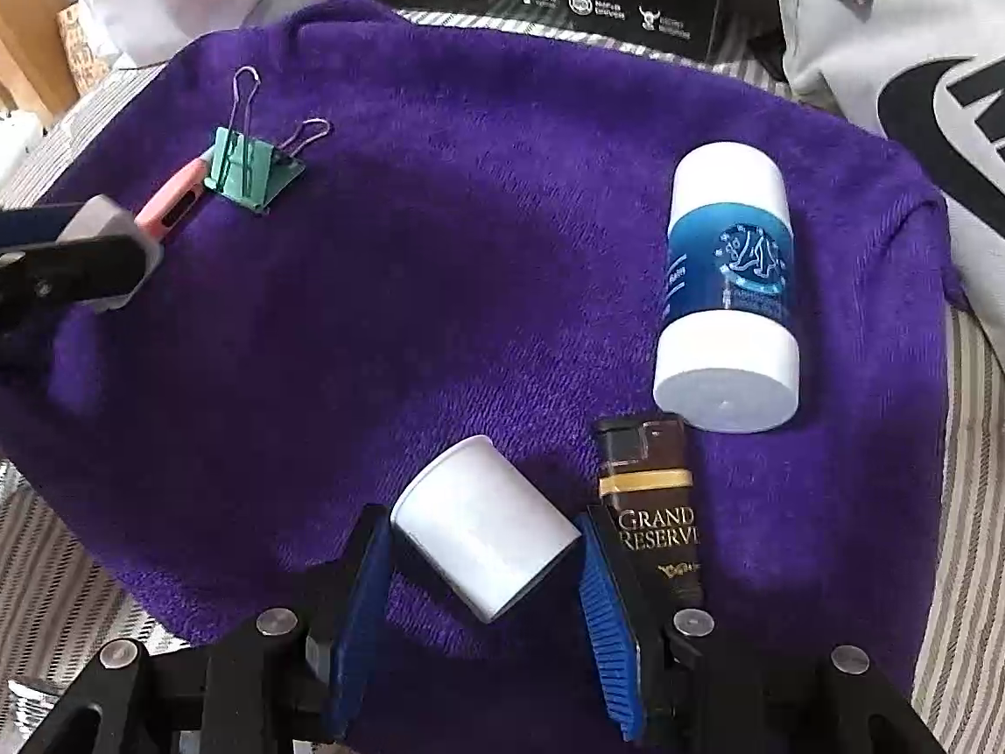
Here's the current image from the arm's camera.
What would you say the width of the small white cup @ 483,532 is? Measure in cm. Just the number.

3.3

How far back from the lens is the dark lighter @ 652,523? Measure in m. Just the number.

0.116

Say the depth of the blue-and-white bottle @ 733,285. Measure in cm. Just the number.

11.2

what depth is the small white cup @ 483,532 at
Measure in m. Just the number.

0.103

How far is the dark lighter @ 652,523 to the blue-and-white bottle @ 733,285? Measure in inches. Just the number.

2.3

